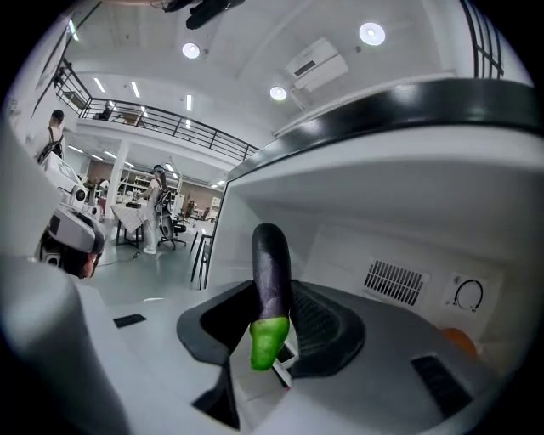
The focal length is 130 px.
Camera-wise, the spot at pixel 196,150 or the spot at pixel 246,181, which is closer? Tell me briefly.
The spot at pixel 246,181, I think.

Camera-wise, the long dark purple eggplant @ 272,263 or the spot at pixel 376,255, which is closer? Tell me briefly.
The long dark purple eggplant @ 272,263, I think.

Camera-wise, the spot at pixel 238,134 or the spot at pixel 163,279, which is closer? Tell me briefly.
The spot at pixel 163,279, I think.

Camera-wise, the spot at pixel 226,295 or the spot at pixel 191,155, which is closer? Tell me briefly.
The spot at pixel 226,295, I think.

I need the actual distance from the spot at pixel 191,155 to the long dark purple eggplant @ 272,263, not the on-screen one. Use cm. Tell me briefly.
Just about 446.3 cm.

